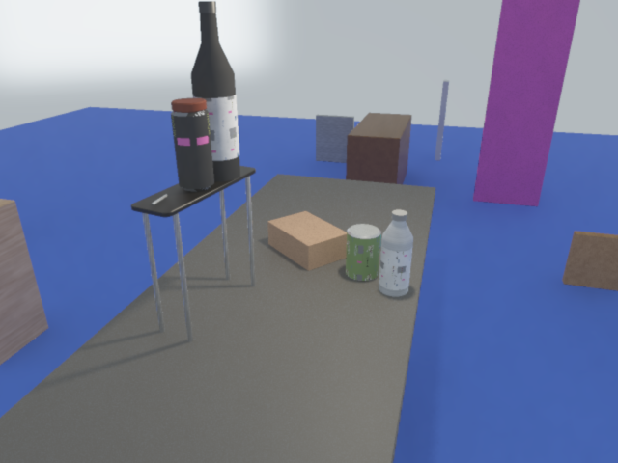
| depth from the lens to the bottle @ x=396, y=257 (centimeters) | 99 |
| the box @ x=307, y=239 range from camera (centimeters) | 113 |
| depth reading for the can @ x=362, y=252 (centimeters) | 105 |
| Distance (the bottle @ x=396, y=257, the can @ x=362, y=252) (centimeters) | 9 |
